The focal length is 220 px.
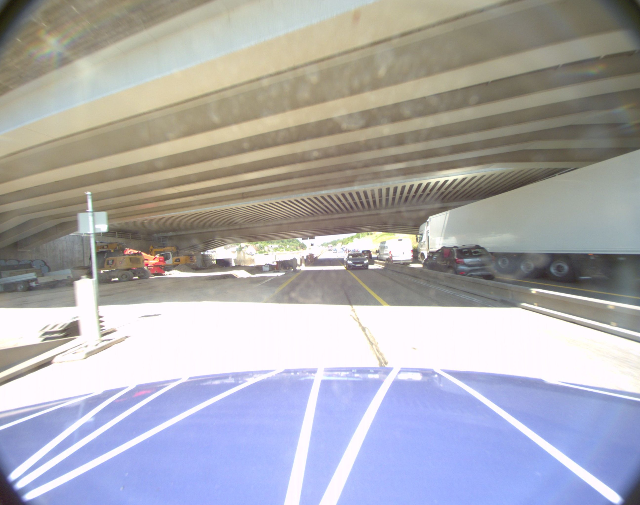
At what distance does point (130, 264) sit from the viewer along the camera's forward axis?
71.3ft

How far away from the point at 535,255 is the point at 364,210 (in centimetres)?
2164

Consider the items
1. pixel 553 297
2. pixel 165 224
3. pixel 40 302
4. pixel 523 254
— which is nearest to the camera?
pixel 553 297

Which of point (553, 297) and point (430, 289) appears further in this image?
point (430, 289)

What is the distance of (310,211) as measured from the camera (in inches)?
1110

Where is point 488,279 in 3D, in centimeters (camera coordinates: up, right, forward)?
(-95, 641, 861)

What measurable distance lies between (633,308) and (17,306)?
24447 mm

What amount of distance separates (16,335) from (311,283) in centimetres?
967

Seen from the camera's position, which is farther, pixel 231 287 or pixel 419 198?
pixel 419 198

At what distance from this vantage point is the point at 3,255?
2086 centimetres

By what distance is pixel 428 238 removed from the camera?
19.2 m

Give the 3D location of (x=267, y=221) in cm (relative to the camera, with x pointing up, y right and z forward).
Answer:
(506, -822, 3409)

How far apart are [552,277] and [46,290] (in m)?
33.0

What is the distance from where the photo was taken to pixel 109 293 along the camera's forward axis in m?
14.8

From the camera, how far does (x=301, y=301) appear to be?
25.6 feet

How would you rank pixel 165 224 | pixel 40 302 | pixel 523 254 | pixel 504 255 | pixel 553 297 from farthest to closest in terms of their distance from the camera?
pixel 165 224, pixel 40 302, pixel 504 255, pixel 523 254, pixel 553 297

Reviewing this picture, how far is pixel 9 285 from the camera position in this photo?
16.9 m

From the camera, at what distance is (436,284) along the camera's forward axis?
9.45m

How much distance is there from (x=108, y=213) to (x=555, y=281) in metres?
25.6

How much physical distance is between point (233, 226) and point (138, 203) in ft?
76.6

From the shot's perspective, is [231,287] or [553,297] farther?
[231,287]

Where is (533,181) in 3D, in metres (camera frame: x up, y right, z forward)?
(6.78, 19.55, 20.67)

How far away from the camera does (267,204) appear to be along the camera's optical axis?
77.0 feet
